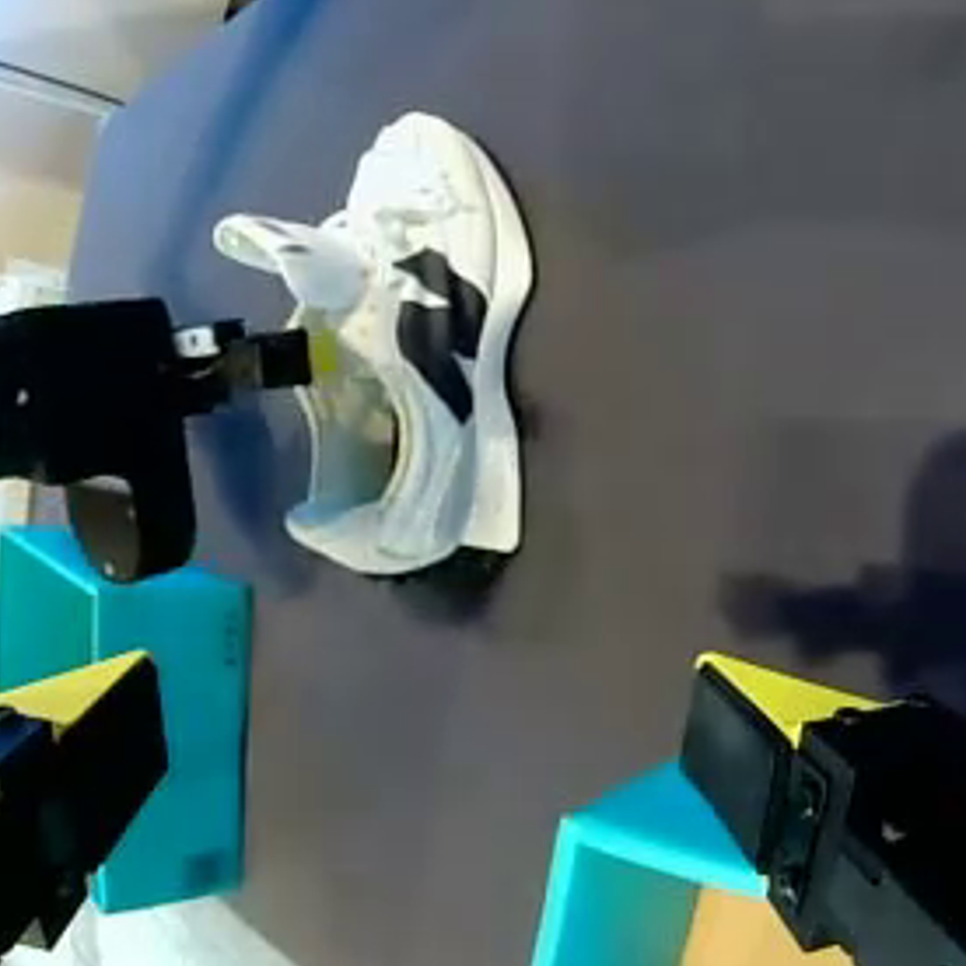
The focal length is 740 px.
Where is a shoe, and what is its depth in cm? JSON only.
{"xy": [414, 281], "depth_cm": 40.3}
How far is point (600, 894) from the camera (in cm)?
21.6
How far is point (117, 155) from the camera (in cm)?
103.4
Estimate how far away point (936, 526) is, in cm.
25.8
